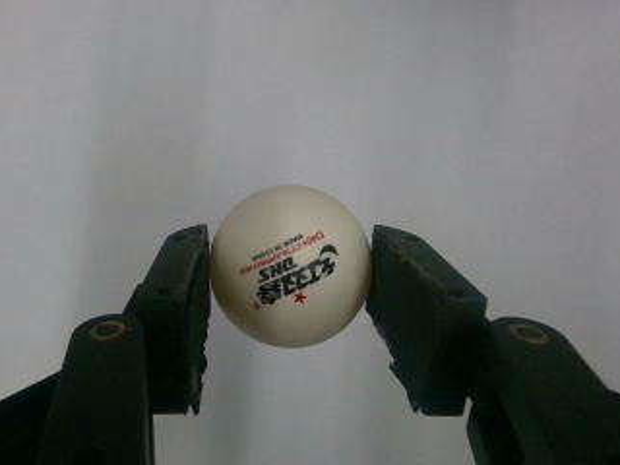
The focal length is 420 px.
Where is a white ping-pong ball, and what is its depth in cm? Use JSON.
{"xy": [289, 268], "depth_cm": 7.8}
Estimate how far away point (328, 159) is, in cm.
22.8
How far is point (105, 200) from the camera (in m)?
0.247
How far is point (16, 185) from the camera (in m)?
0.257
